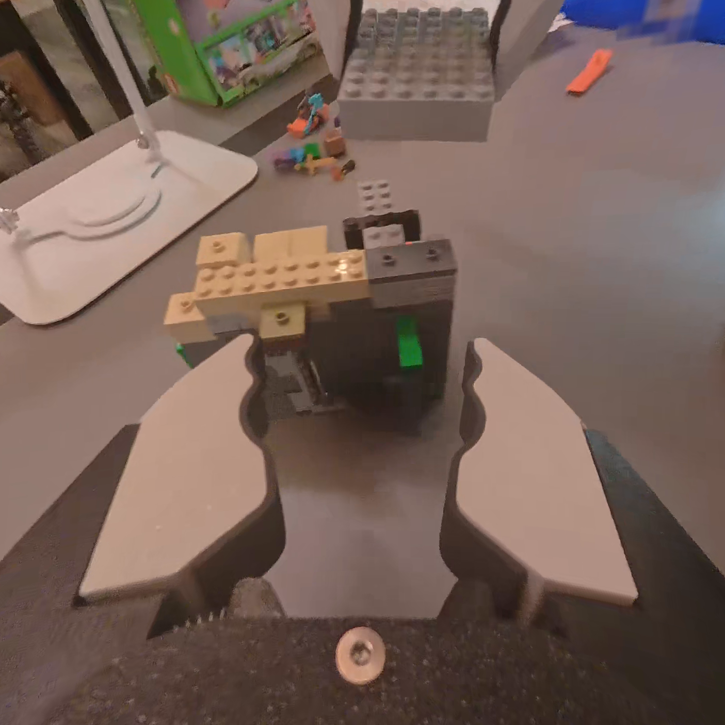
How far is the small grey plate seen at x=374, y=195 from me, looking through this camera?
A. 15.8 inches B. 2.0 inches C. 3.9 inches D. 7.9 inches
D

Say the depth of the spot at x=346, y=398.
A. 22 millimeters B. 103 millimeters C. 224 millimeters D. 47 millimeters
C

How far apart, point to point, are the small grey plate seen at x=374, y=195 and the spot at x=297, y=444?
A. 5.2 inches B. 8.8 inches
A

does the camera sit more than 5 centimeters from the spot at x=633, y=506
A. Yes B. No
A

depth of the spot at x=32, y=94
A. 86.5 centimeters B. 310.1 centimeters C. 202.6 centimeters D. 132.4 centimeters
C

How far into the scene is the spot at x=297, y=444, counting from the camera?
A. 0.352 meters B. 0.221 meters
B

